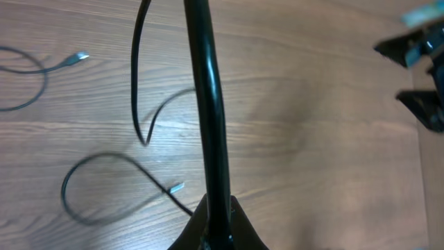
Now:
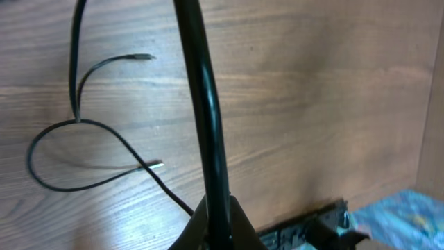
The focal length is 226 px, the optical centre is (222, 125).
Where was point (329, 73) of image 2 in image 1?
[313, 124]
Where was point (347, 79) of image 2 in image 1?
[330, 130]
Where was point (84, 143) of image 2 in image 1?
[98, 170]
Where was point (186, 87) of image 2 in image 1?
[187, 129]
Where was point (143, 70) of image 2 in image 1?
[152, 115]
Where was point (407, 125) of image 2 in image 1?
[403, 177]
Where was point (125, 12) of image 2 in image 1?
[143, 74]
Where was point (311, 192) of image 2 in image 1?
[307, 239]
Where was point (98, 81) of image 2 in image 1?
[116, 121]
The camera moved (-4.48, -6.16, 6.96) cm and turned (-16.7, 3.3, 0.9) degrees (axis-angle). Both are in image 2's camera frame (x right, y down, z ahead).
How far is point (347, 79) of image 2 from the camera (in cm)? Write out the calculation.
Match in image 1: (330, 130)
Lens distortion: small
With the camera's turn undone = (330, 130) rotated by (16.7, -3.3, -0.9) degrees = (318, 62)
Disparity in x = 318 − 347 = -29 px
Pixels from centre = 318 − 222 = 96 px
Depth = (focal length × move right − pixels from centre × move ahead) / disparity = (226 × (-4.48) − 96 × 6.96) / (-29) = (-1012.48 − 668.16) / (-29) = -1680.64 / (-29) = 58.0 cm
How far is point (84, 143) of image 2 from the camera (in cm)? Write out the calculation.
Match in image 1: (98, 170)
Lens distortion: small
With the camera's turn undone = (98, 170) rotated by (16.7, -3.3, -0.9) degrees = (83, 106)
Disparity in y = 106 − 143 = -37 px
Pixels from centre = 106 − 125 = -19 px
Depth = (focal length × move down − pixels from centre × move ahead) / disparity = (226 × (-6.16) − (-19) × 6.96) / (-37) = (-1392.16 − (-132.24)) / (-37) = -1259.92 / (-37) = 34.1 cm
